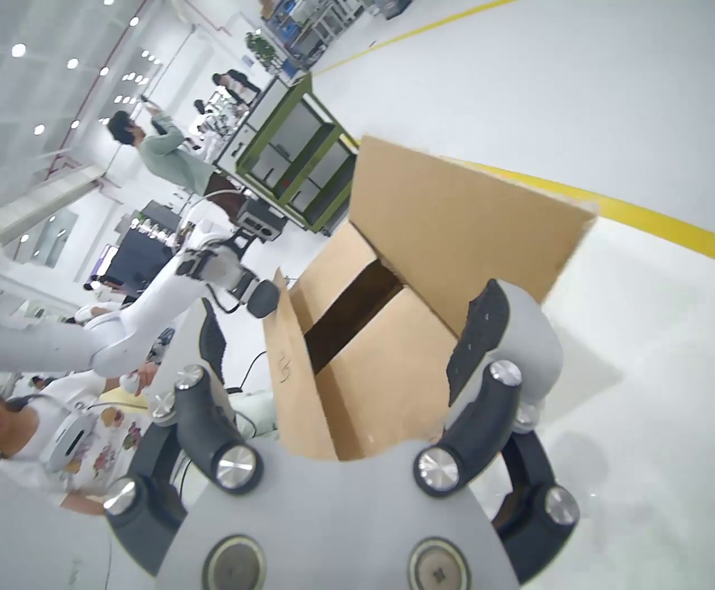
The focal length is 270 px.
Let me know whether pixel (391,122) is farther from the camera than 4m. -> No.
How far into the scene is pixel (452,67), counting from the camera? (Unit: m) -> Roughly 1.97m.
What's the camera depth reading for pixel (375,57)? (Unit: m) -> 3.32m.
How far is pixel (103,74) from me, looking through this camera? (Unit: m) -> Around 4.55m.
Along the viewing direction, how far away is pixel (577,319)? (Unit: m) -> 0.28m.
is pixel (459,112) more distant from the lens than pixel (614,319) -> Yes.
